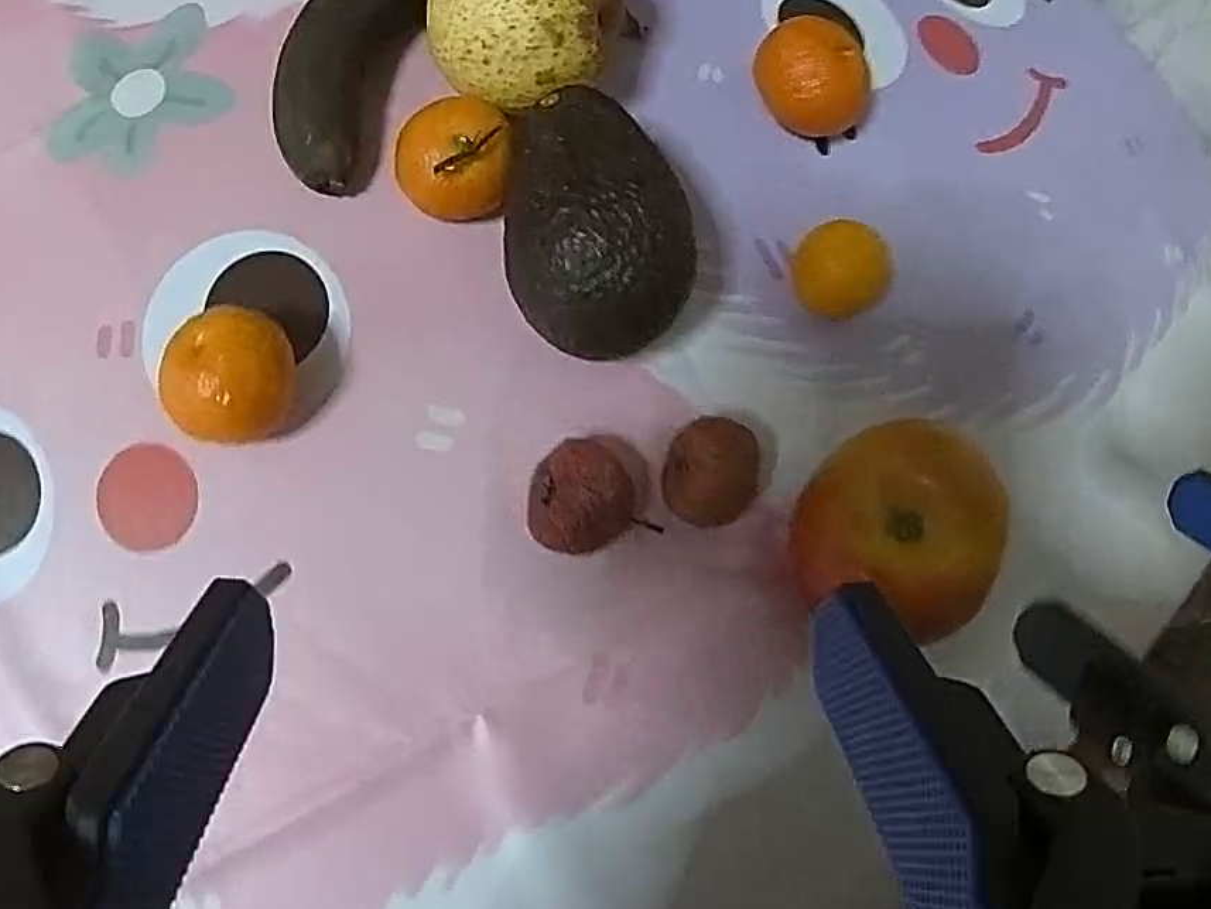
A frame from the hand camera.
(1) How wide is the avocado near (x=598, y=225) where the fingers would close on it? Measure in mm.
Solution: 55 millimeters, roughly.
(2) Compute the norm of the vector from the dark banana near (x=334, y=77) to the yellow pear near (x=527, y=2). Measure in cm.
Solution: roughly 7.0 centimeters
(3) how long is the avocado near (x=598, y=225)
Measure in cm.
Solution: Probably 8.1 centimeters.
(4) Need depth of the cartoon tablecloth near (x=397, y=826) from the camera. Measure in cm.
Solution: 22.9 centimeters or so.
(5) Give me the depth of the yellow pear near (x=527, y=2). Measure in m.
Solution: The depth is 0.242 meters.
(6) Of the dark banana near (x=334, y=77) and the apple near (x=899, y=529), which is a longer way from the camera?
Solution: That's the dark banana.
